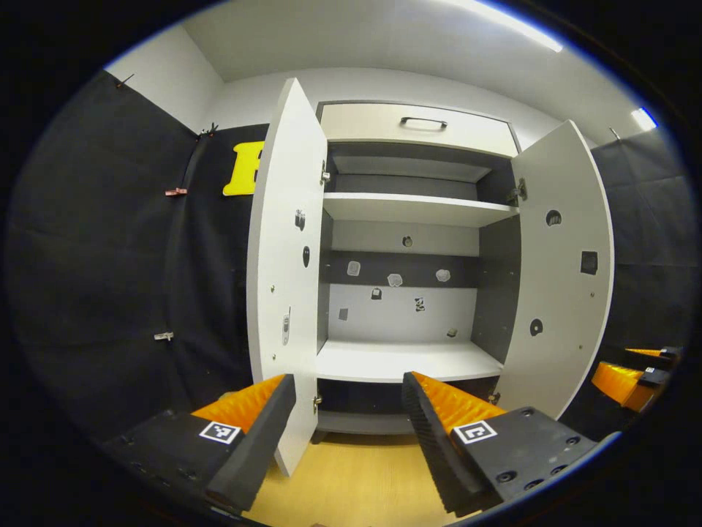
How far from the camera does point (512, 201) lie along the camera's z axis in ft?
1.550

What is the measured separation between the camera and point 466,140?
0.456 metres

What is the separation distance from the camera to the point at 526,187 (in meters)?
0.397

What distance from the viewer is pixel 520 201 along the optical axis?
0.433 m

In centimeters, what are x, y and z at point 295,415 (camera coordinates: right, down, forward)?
(-10.1, 31.9, 34.0)

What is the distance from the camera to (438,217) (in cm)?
64.2

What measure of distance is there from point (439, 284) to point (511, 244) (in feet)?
1.001

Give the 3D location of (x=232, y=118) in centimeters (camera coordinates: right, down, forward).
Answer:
(-66.4, -94.3, 96.0)

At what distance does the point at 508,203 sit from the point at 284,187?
550 millimetres

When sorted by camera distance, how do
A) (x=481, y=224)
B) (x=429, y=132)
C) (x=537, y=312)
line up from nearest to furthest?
(x=537, y=312), (x=429, y=132), (x=481, y=224)

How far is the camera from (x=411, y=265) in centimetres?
76.1

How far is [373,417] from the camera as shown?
0.545 meters

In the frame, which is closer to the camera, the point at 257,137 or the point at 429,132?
the point at 429,132

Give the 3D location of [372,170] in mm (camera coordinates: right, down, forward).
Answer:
(72, -348, 712)

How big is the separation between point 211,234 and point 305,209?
0.716m

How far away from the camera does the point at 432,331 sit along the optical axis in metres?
0.753

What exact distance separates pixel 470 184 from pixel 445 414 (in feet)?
2.783

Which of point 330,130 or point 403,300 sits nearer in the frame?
point 330,130

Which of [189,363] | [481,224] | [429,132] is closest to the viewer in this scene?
[429,132]

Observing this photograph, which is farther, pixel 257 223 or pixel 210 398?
pixel 210 398

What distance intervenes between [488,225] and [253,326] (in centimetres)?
72.0

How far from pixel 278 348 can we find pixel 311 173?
336 mm

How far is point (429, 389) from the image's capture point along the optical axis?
0.359 ft
